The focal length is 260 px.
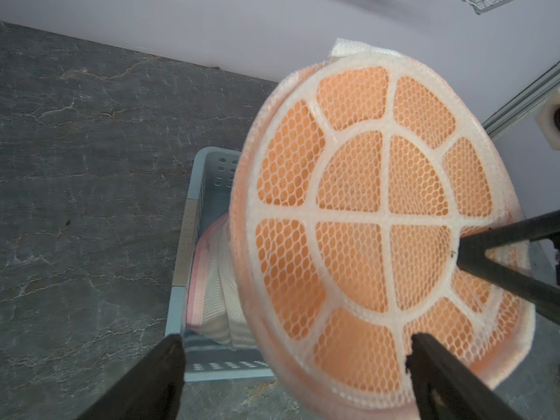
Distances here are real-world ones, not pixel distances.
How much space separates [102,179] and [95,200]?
0.027 m

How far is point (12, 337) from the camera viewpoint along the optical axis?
0.259 m

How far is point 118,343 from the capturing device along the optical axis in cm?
27.9

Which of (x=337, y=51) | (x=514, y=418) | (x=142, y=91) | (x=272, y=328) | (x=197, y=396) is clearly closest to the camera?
(x=514, y=418)

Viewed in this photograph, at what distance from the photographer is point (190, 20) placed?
16.30 inches

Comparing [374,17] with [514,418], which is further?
[374,17]

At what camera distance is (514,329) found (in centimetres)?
14.1

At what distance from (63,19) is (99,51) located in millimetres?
67

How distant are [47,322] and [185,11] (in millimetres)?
413

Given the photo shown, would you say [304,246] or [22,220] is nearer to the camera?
[304,246]

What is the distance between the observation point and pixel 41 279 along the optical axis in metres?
0.281

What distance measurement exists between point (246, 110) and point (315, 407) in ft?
1.386

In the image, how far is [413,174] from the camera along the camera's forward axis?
5.79 inches

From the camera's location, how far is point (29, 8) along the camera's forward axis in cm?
39.0

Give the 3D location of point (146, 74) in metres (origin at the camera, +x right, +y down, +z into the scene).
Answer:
(-0.207, -0.198, 0.417)

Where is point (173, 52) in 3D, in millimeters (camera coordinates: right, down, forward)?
(-181, -253, 455)

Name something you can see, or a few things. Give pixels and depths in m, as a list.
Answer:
- bag [360, 230]: 0.130 m

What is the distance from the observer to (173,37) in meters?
0.434
